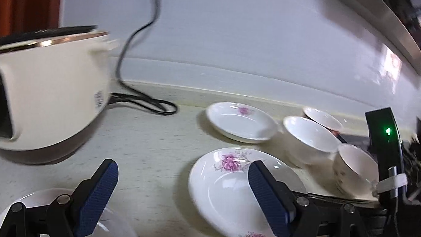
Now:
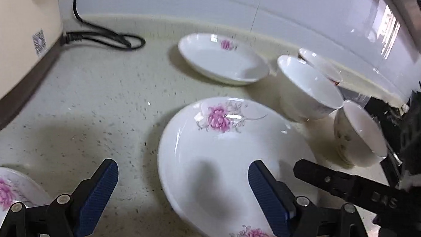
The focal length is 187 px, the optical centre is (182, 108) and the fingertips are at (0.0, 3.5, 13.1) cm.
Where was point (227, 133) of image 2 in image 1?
[236, 172]
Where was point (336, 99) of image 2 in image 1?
[334, 144]
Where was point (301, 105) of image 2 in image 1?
[303, 154]
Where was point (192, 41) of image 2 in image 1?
[217, 108]
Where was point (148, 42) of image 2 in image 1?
[181, 109]
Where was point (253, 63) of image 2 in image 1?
[265, 125]
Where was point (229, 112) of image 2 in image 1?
[237, 158]
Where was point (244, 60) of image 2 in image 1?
[259, 123]
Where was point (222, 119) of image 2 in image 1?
[232, 163]
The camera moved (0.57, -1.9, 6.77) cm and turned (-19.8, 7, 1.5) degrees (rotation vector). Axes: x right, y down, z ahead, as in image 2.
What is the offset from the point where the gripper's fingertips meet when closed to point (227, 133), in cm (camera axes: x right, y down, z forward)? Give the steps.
In image 1: (236, 172)
Lens distortion: too large to triangulate
Depth by eye ≈ 18.7 cm
Right of the camera = (x - centre x) * depth / focal length = (227 - 182) * 18.7 / 187 = 4.5 cm
Down from the camera = (y - centre y) * depth / focal length = (133 - 108) * 18.7 / 187 = 2.5 cm
From the fingertips = (right, down, depth) - fingertips = (4.5, 2.5, 18.7) - (0.0, 3.5, 13.1) = (4.5, -1.0, 5.6) cm
Is that point where the fingertips would close? no
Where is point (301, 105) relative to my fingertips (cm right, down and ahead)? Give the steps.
In image 1: (303, 154)
Lens distortion: too large to triangulate
Depth by eye ≈ 19.2 cm
Right of the camera ≈ 14.3 cm
Down from the camera ≈ -0.4 cm
From the fingertips = (right, down, depth) - fingertips = (14.3, -0.4, 19.2) - (0.0, 3.5, 13.1) = (14.3, -3.9, 6.1) cm
Is that point where the fingertips would close? no
